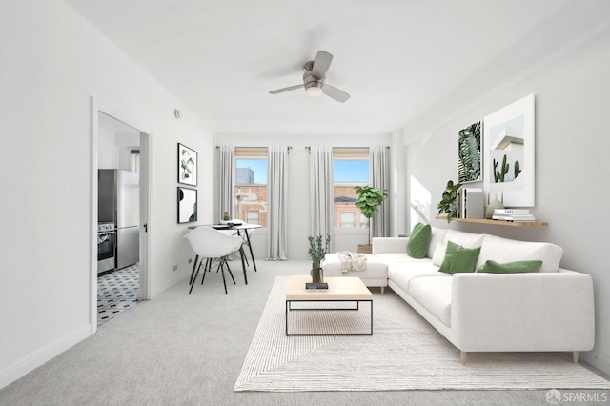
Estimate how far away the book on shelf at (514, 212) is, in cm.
273.4
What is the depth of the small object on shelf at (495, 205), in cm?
316.6
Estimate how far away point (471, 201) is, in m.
3.44
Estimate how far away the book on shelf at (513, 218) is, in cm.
267.8
